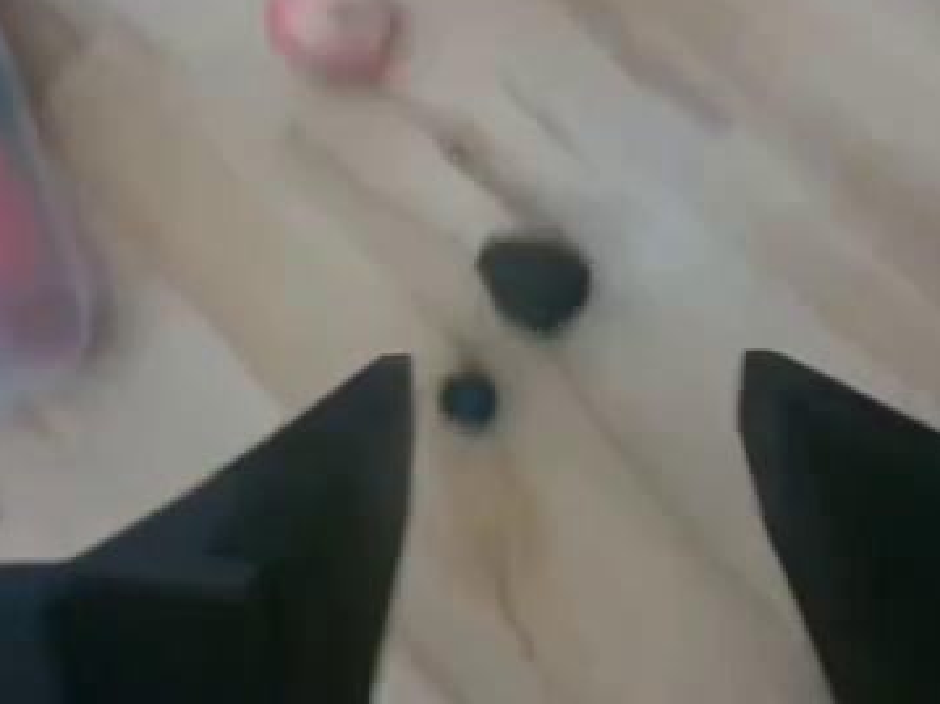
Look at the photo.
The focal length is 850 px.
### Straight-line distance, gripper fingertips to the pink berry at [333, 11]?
approximately 13.0 centimeters

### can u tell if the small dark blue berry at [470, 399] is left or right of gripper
left

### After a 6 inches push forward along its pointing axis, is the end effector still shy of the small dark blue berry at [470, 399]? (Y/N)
N

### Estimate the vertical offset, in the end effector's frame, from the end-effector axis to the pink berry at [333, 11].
3.4 centimeters up

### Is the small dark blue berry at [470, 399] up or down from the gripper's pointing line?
down

